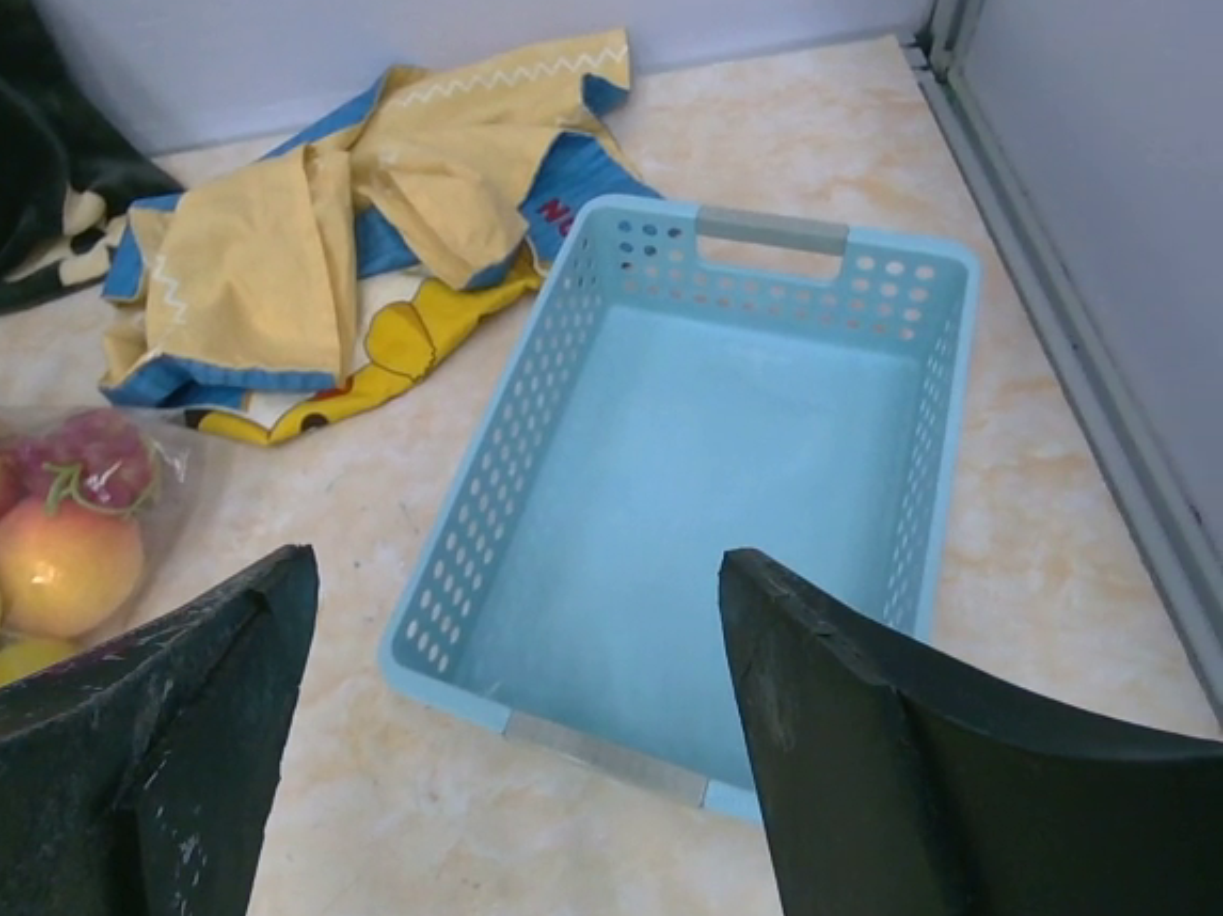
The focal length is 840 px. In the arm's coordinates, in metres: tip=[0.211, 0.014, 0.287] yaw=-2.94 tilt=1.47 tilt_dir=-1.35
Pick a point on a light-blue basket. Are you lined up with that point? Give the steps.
Light-blue basket: pixel (694, 408)
Spot straight below the gripper: (620, 831)
Offset right in the picture ≈ 0.055 m
Offset up in the picture ≈ 0.223 m
Picture right, in the arm's axes = (cos(yaw), sin(yaw)) = (cos(-2.94), sin(-2.94)) = (-0.980, -0.200)
Picture up, in the arm's axes = (-sin(yaw), cos(yaw)) = (0.200, -0.980)
Move = offset right * picture right + offset up * picture up = 0.055 * (-0.980, -0.200) + 0.223 * (0.200, -0.980) = (-0.009, -0.230) m
Goal = tip + move = (0.211, 0.014) + (-0.009, -0.230) = (0.202, -0.216) m
Length of the move = sqrt((-0.009)^2 + (-0.230)^2) = 0.230 m
Lined up (within 0.02 m)? 0.230 >= 0.02, so no
